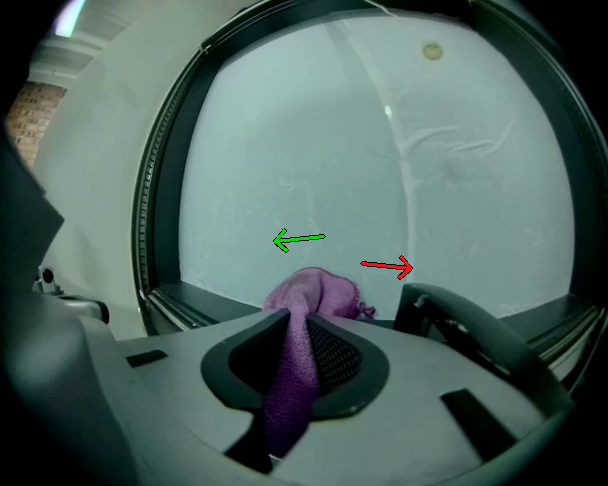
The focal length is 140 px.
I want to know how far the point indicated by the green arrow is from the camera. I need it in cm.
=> Around 17.1 centimetres.
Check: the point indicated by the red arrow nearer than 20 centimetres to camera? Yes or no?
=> Yes.
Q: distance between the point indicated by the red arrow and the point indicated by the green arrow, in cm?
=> Around 15.1 centimetres.
